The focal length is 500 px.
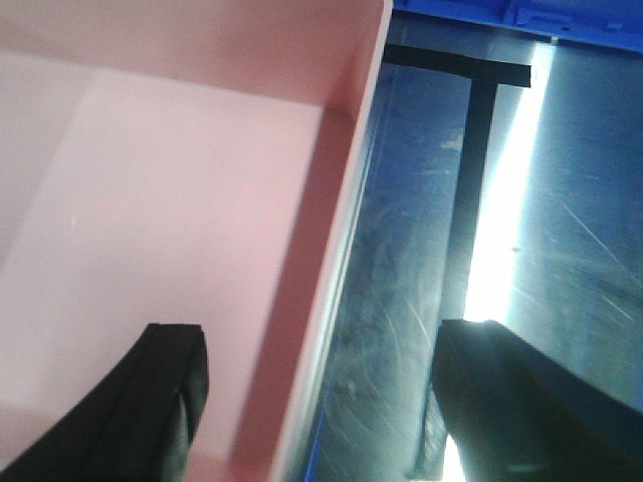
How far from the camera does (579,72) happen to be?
0.35 meters

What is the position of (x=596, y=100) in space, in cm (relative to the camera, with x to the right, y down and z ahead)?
(18.8, -8.5, 34.4)

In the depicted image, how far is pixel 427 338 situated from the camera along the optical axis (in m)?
0.28

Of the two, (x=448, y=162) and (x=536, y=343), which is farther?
(x=448, y=162)

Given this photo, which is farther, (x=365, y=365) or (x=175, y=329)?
(x=365, y=365)

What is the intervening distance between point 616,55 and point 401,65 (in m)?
0.15

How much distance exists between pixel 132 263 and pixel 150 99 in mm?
116

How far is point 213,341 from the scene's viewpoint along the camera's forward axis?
28.1cm

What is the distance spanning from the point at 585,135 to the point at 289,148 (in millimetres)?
197

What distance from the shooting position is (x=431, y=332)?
286 mm

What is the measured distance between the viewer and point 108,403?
0.08 m

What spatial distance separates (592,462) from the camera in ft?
0.21

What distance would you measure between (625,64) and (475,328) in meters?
0.34

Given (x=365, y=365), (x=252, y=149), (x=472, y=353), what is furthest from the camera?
(x=252, y=149)

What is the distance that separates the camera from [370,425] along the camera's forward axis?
270mm

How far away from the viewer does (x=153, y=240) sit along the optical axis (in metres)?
0.30

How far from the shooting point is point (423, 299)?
29.5cm

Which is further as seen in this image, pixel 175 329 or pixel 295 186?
pixel 295 186

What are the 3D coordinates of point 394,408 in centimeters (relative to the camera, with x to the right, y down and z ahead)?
(4.0, 10.1, 27.3)

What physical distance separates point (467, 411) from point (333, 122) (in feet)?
0.85

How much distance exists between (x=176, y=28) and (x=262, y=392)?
0.717ft

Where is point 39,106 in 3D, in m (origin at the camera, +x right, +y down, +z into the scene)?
(-0.191, -0.080, 0.340)

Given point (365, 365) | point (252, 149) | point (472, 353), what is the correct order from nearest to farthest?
point (472, 353) → point (365, 365) → point (252, 149)
